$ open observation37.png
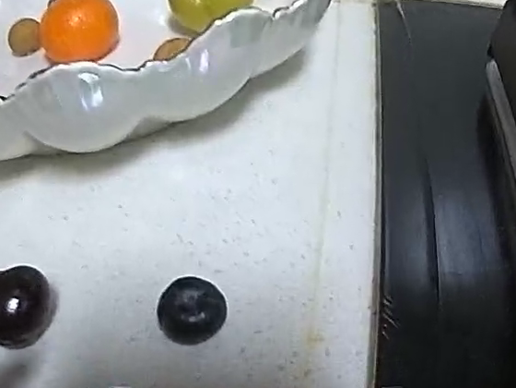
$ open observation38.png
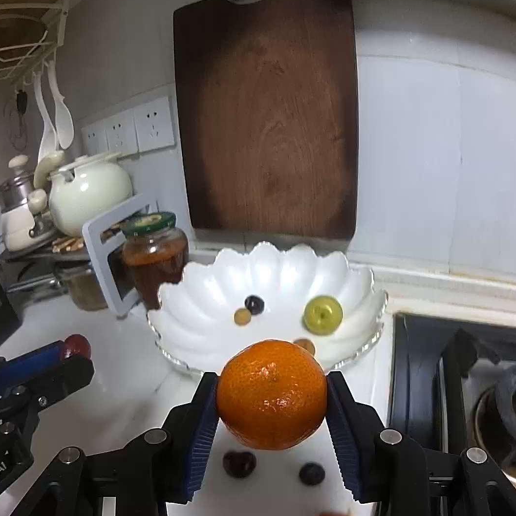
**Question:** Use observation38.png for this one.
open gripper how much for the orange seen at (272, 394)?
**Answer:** ~4.3 centimetres

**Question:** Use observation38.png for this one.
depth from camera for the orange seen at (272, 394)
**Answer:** ~10.0 centimetres

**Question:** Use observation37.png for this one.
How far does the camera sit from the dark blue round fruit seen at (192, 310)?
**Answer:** ~17.8 centimetres

